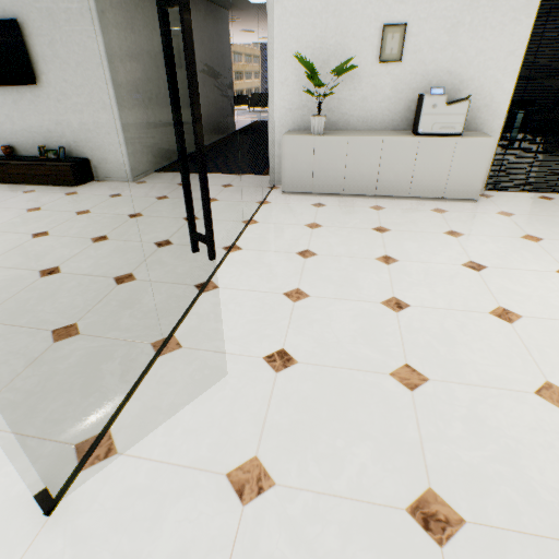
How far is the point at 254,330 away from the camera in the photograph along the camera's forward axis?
7.83ft

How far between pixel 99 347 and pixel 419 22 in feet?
16.4

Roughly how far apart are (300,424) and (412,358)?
0.85 m

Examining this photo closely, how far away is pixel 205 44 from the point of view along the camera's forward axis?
326 inches

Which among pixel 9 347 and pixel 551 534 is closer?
pixel 551 534

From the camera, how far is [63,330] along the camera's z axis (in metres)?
2.38

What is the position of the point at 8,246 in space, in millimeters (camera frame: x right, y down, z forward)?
(-2868, -349, 3593)

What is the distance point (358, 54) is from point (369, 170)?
1456 millimetres

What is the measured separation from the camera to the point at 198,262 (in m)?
3.26

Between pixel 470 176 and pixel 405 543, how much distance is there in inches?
175

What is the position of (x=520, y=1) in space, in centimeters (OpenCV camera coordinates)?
(270, -312, 408)

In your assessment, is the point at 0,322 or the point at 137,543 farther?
the point at 0,322

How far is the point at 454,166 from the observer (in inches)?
179

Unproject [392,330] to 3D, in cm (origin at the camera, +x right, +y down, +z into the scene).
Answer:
(76, 35, 239)

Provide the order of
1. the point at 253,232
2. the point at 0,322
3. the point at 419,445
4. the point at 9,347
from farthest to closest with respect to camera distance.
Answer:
the point at 253,232 > the point at 0,322 > the point at 9,347 > the point at 419,445

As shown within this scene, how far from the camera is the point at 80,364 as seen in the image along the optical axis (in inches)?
82.3

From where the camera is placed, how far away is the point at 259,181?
5749mm

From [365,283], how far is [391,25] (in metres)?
3.47

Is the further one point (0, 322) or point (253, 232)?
point (253, 232)

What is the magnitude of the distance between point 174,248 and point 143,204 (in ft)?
5.33

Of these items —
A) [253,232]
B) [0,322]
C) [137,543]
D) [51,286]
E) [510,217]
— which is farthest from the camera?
[510,217]

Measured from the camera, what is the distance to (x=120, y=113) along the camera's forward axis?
534 centimetres

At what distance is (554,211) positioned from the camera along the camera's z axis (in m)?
4.43
